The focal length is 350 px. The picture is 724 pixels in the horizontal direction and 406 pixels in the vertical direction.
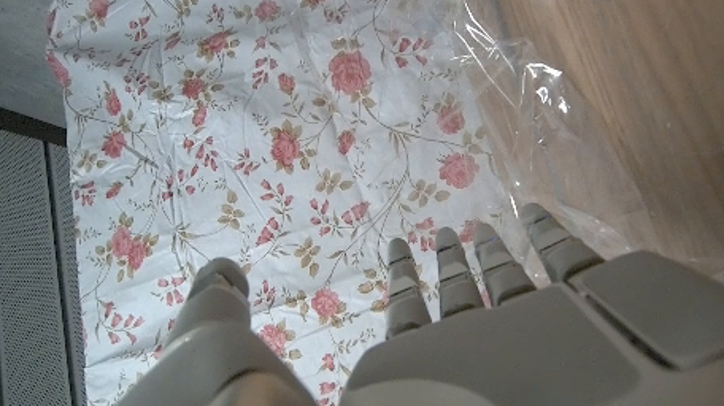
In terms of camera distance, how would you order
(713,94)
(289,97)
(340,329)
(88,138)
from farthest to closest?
(88,138)
(289,97)
(340,329)
(713,94)

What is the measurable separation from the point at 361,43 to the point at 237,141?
0.297 metres

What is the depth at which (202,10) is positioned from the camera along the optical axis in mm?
857

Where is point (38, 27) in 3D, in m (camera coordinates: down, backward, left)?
(-0.476, -1.210, 0.948)

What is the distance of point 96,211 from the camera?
823 millimetres

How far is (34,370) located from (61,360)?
0.085 metres

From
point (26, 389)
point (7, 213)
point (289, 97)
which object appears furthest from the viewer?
point (7, 213)

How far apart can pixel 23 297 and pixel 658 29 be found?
180.3 centimetres

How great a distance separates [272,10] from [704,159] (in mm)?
825

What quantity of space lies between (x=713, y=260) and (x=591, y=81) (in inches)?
3.92

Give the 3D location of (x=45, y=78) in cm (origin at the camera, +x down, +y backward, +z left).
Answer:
(-39.3, -140.2, 108.6)

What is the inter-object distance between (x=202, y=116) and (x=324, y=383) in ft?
1.746

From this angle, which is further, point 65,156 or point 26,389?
point 65,156

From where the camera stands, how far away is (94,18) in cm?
95.0

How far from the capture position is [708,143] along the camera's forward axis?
10.7 centimetres

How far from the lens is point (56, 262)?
149.4cm

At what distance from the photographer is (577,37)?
18.1 cm

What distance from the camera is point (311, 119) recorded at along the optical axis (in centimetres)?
70.1

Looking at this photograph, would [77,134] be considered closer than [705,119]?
No

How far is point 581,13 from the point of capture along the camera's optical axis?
0.557 ft

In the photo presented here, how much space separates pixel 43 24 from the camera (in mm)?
1203

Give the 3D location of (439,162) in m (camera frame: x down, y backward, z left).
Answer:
(-0.064, -0.604, -0.137)

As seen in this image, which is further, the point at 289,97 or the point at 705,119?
the point at 289,97
